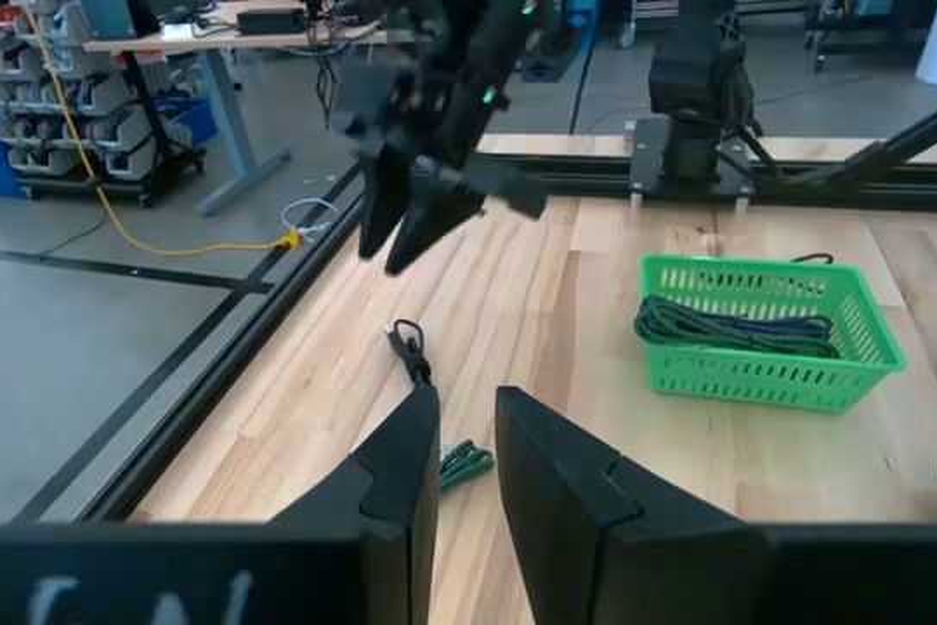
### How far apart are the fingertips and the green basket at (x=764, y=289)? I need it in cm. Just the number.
42.6

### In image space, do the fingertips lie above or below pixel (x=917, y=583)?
above

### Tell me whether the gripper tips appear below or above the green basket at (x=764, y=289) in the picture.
below

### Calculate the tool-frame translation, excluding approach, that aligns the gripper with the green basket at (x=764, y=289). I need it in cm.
26.2 to the right and 7.4 down

